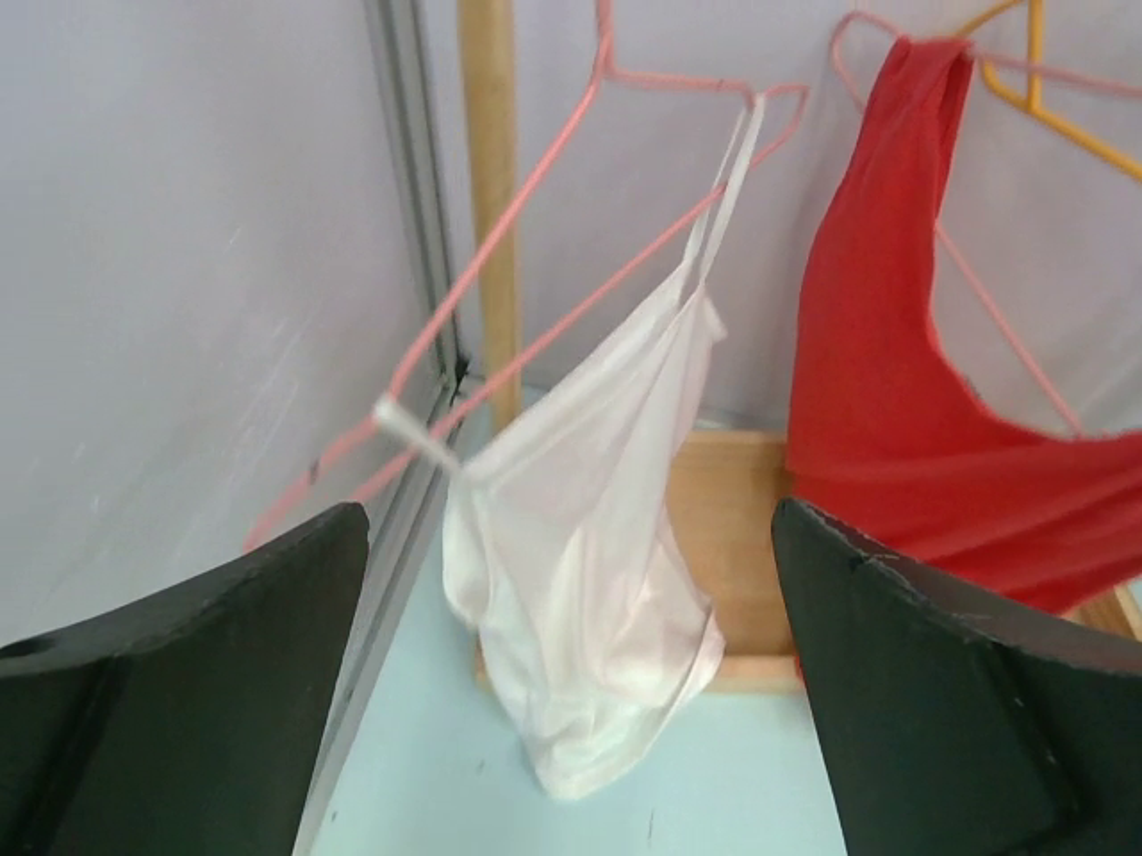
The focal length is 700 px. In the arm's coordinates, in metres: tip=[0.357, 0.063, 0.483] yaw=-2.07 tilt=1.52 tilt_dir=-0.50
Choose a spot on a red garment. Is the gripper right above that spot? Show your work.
Red garment: pixel (1028, 516)
Going straight down, the gripper lands at: (552, 825)
Gap right in the picture ≈ 0.241 m
Gap up in the picture ≈ 0.101 m
Picture right, in the arm's axes = (cos(yaw), sin(yaw)) = (cos(-2.07), sin(-2.07)) = (-0.479, -0.878)
Picture up, in the arm's axes = (-sin(yaw), cos(yaw)) = (0.878, -0.479)
Move = gap right · picture right + gap up · picture up = 0.241 · (-0.479, -0.878) + 0.101 · (0.878, -0.479) = (-0.027, -0.260) m
Target = tip + move = (0.357, 0.063) + (-0.027, -0.260) = (0.330, -0.197) m
Length of the move = √((-0.027)² + (-0.260)²) = 0.261 m
Lined up (within 0.02 m)? 0.261 ≥ 0.02, so no
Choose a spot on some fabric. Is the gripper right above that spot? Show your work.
Fabric: pixel (564, 566)
Going straight down, the gripper lands at: (552, 825)
Gap right in the picture ≈ 0.006 m
Gap up in the picture ≈ 0.150 m
Picture right, in the arm's axes = (cos(yaw), sin(yaw)) = (cos(-2.07), sin(-2.07)) = (-0.479, -0.878)
Picture up, in the arm's axes = (-sin(yaw), cos(yaw)) = (0.878, -0.479)
Move = gap right · picture right + gap up · picture up = 0.006 · (-0.479, -0.878) + 0.150 · (0.878, -0.479) = (0.129, -0.077) m
Target = tip + move = (0.357, 0.063) + (0.129, -0.077) = (0.486, -0.014) m
Length of the move = √(0.129² + (-0.077)²) = 0.150 m
Lined up (within 0.02 m)? 0.150 ≥ 0.02, so no
